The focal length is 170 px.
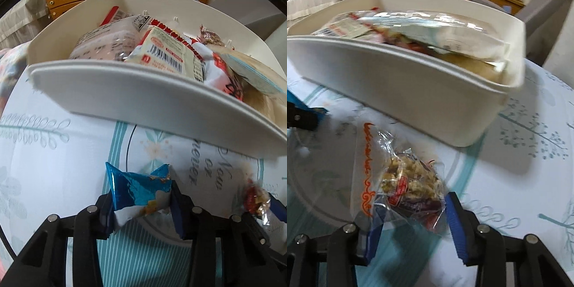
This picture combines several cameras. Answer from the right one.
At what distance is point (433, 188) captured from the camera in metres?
0.117

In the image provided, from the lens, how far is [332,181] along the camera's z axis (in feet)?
0.454

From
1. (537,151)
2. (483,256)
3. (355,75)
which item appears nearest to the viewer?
(483,256)

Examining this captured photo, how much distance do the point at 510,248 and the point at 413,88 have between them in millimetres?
128

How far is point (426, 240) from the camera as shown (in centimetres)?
12.3

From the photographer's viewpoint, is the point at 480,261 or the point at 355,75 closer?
the point at 480,261

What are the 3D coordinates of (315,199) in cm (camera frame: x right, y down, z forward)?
(-10.8, 5.3, 12.7)

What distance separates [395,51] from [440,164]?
0.106m

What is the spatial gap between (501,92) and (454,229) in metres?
0.088

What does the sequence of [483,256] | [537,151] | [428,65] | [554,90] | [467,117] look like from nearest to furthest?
[483,256] < [428,65] < [467,117] < [537,151] < [554,90]

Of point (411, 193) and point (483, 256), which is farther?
point (411, 193)

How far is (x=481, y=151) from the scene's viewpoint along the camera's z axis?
171 mm

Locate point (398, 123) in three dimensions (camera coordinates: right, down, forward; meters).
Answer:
(-0.034, -0.022, 0.179)

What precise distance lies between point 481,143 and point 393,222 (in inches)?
4.66

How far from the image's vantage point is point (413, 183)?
0.371 feet

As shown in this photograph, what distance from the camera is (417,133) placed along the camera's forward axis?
6.85 inches

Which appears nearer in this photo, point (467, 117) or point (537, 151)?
point (467, 117)

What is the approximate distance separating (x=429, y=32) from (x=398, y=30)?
37 mm

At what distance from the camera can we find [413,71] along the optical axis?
113 mm

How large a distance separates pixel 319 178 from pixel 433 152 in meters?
0.118

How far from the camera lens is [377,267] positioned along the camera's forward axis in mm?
106

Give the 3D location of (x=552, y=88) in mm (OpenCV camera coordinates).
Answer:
(243, -110, 258)

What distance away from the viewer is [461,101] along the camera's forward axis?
0.385 ft
